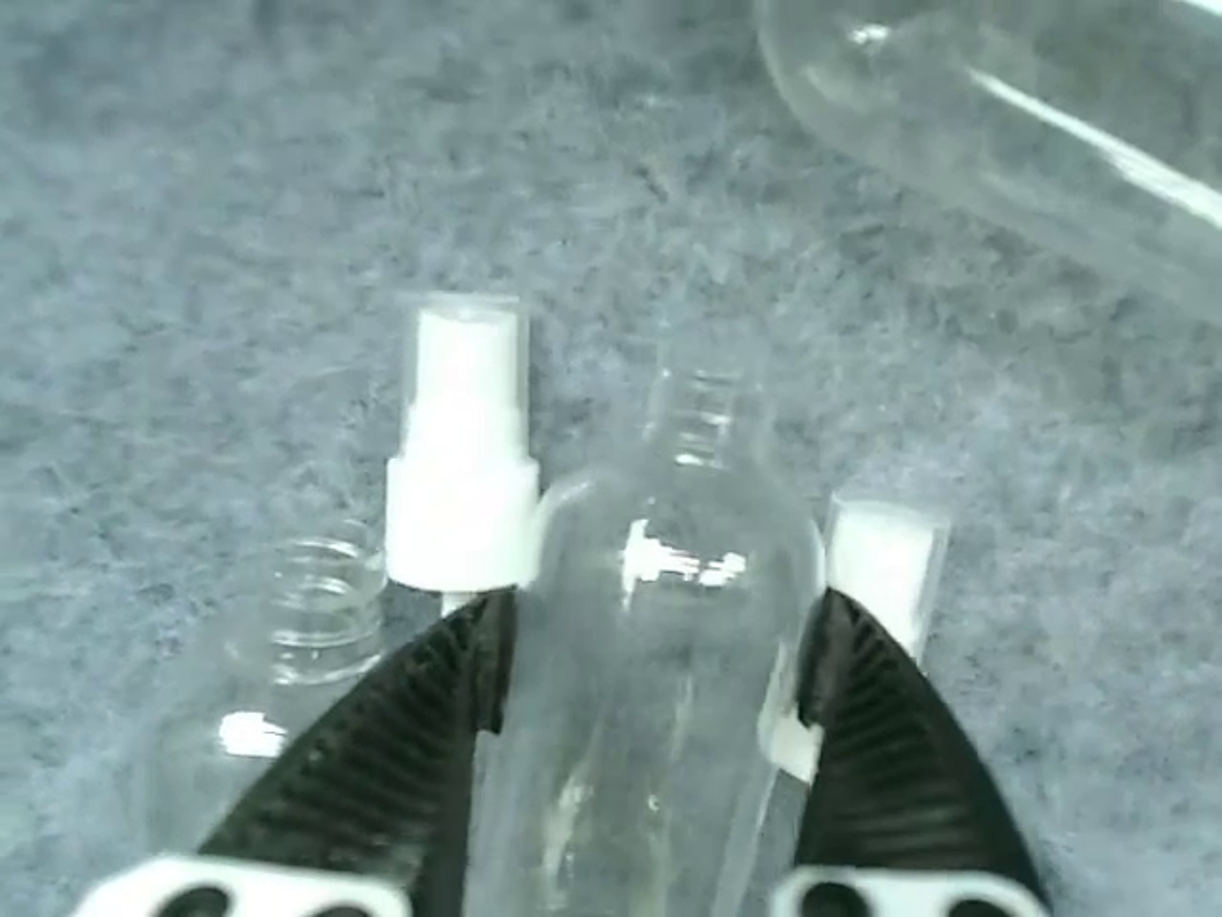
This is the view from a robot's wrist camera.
[request] If I put my fingers on the left side of the bottle at (669,597), from the camera's view, are they between the bottle at (669,597) and the white cap at (464,472)? Answer in JSON.
[reply] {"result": "yes"}
[request] Would a left-to-right scan of this photo reach the white cap at (464,472) before the bottle at (669,597)? Answer in JSON.
[reply] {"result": "yes"}
